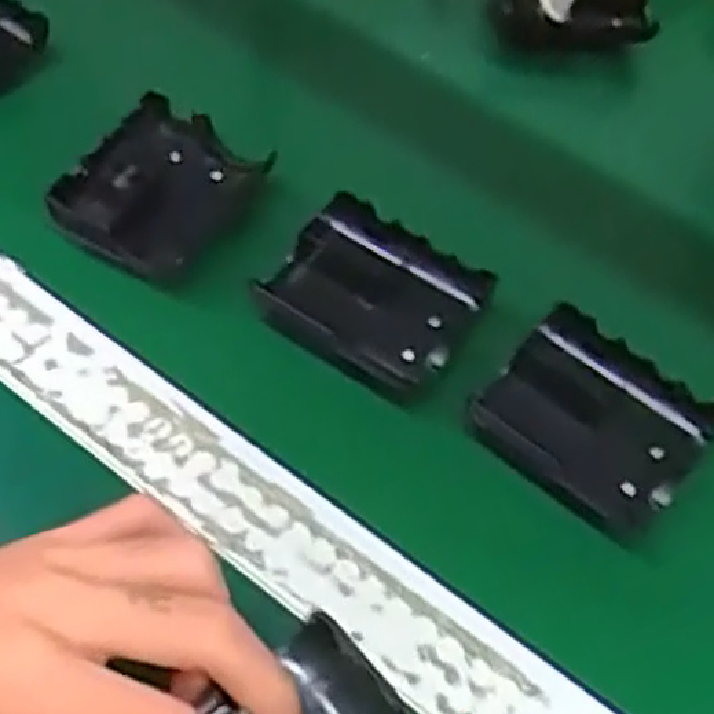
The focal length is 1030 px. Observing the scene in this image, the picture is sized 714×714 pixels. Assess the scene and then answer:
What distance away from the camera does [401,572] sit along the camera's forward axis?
14.33 inches

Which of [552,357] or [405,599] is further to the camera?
[552,357]

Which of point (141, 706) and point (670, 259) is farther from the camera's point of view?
point (670, 259)

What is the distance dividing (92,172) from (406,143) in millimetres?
155

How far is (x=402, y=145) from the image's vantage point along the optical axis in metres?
0.499

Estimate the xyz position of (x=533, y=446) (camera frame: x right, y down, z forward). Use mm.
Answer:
(66, 34, 391)

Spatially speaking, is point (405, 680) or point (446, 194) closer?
point (405, 680)

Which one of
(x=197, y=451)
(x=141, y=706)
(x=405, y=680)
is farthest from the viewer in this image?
(x=197, y=451)

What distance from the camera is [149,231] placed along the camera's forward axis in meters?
0.420

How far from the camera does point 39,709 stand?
25.9 cm

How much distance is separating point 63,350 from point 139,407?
0.041 meters

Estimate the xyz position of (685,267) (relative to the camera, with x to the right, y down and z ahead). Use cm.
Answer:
(15.3, -4.2, 48.7)

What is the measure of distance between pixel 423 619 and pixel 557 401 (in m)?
0.103

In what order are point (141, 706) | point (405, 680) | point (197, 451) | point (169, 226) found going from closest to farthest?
point (141, 706) < point (405, 680) < point (197, 451) < point (169, 226)

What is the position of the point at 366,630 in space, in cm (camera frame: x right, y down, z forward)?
(0.3, 9.2, 34.9)

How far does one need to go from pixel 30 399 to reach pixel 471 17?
32.2 cm

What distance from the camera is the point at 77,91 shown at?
475 mm

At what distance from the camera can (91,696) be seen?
0.262 m

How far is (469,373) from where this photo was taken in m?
0.403

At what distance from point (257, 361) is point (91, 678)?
194 millimetres

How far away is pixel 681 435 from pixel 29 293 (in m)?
0.262

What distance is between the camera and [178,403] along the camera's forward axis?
39.3 centimetres

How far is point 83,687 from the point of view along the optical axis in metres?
0.262
